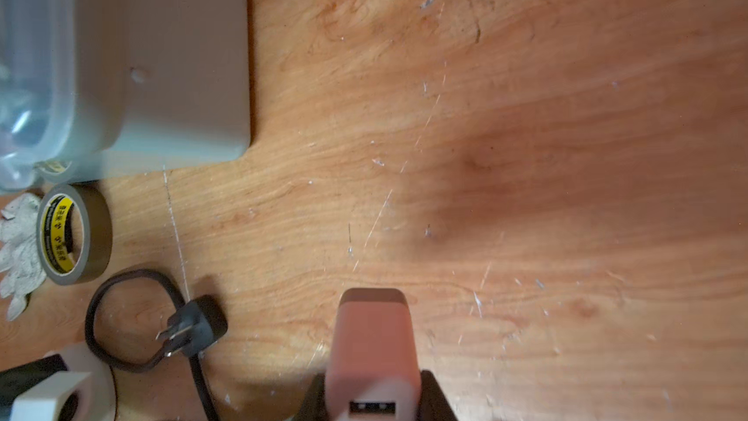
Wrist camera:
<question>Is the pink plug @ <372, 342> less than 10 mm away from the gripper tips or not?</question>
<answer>Nope</answer>
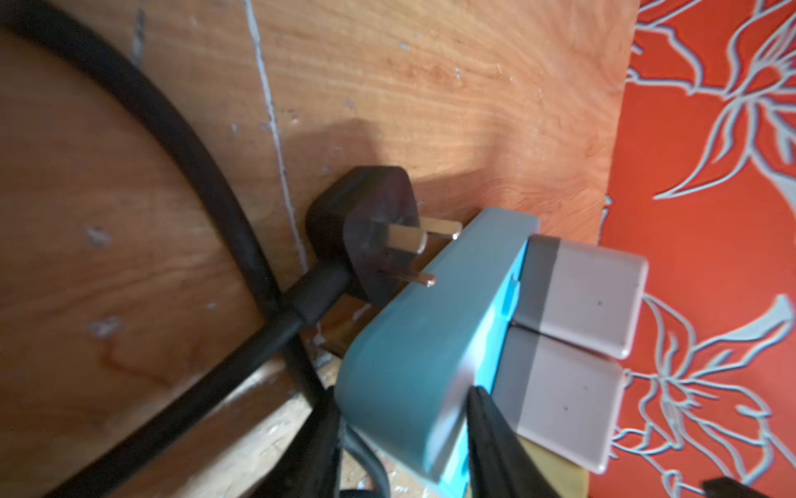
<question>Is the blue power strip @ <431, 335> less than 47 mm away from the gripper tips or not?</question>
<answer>Yep</answer>
